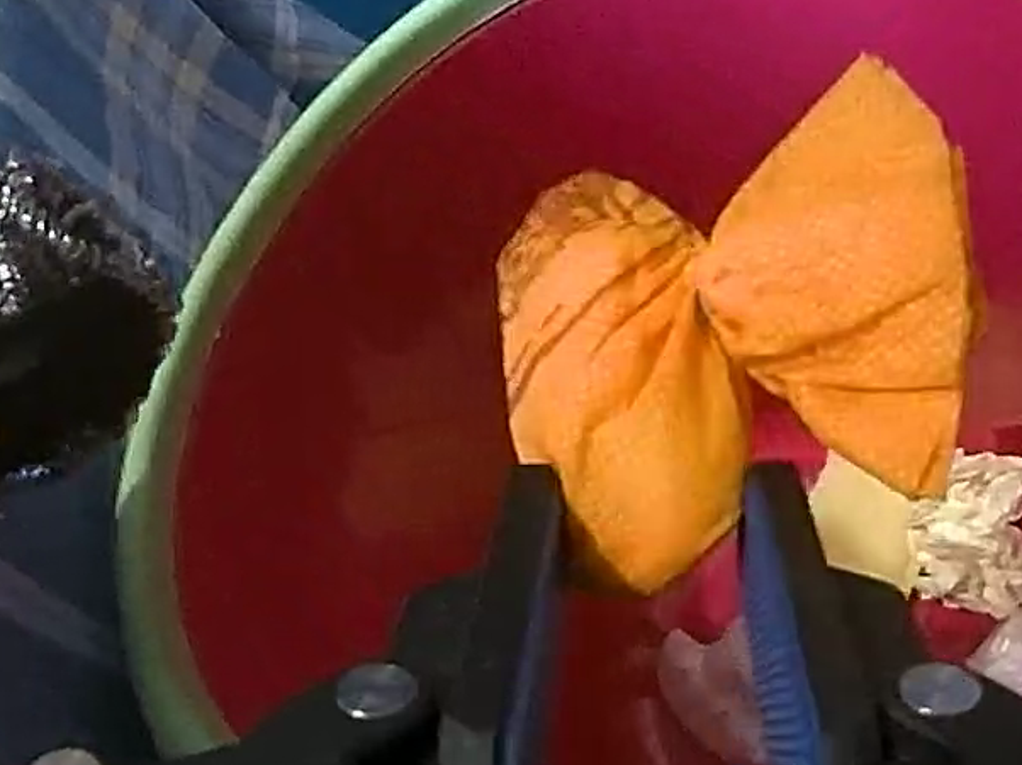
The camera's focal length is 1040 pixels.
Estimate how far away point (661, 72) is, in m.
0.289
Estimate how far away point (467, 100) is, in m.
0.281
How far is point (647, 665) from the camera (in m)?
0.354
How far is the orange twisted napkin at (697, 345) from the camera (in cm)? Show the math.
Real span: about 5.7 cm
Endpoints: (510, 412), (969, 249)
Span in pixels = sqrt((969 - 510)^2 + (412 - 249)^2) = 487 px
Distance from the camera = focal length * real span / span in pixels = 1040 * 5.7 / 487 = 12.2 cm
